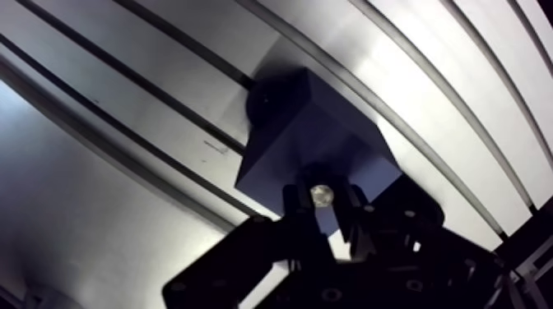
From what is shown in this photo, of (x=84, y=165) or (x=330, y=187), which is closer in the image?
(x=330, y=187)

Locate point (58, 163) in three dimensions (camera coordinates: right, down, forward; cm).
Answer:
(-20.9, 0.5, 27.1)

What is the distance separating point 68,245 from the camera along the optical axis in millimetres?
336

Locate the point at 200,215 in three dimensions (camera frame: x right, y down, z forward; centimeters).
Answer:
(-6.1, 5.5, 29.2)

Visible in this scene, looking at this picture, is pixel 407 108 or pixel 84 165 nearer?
pixel 407 108

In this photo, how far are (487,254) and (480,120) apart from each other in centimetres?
18.0

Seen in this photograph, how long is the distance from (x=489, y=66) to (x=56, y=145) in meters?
0.398

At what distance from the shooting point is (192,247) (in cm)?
31.1

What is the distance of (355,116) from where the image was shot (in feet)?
0.675

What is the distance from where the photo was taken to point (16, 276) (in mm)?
412

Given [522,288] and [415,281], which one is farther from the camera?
[522,288]

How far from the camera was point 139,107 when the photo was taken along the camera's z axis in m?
0.250

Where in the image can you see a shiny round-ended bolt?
(321, 195)

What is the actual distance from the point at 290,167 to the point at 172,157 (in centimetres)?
13.0

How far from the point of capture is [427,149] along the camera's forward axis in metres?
0.254

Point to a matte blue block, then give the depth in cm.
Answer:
(306, 131), 17.3 cm

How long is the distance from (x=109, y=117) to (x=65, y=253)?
222mm

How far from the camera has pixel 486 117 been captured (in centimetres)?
22.6

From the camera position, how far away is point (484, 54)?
207 millimetres
